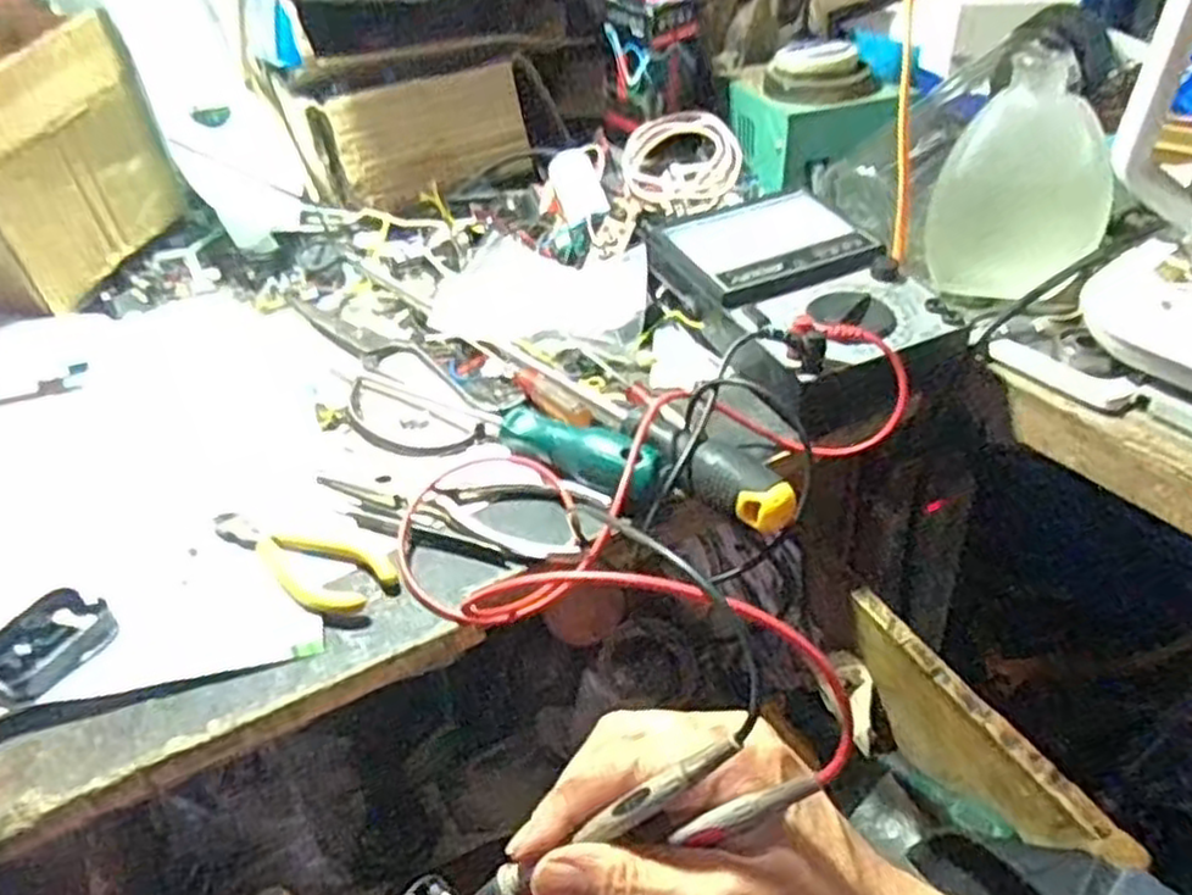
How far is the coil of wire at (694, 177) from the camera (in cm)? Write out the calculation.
Edges: (620, 161), (743, 161)
Real size ≈ 9.0 cm
Apparent size = 743 - 620 = 123 px
Focal length ≈ 890 px
Depth = focal length × real size / apparent size = 890 × 9.0 / 123 = 65.1 cm
